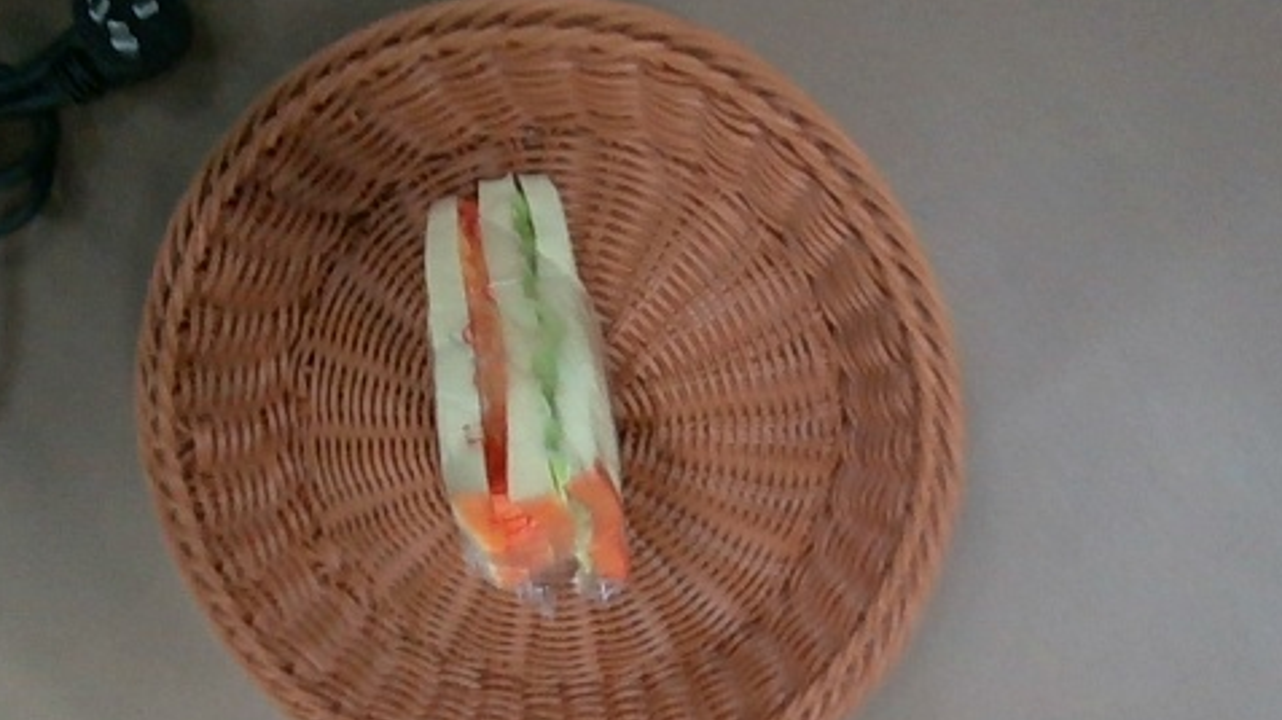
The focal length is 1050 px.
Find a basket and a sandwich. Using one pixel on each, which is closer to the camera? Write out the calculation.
Basket: at (802, 385), depth ≈ 38.8 cm
Sandwich: at (522, 398), depth ≈ 29.7 cm
Comparison: 29.7 < 38.8
Answer: sandwich
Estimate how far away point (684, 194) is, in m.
0.374
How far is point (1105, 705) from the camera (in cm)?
41.5
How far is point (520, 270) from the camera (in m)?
0.334
